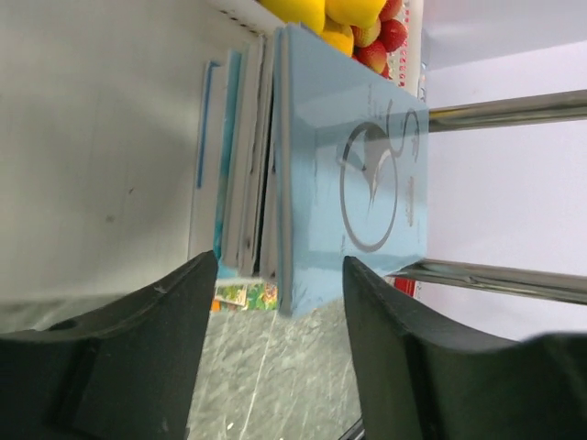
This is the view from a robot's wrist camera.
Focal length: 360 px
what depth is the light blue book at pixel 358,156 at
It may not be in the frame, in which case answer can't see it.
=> 23 centimetres
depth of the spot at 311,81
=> 19 centimetres
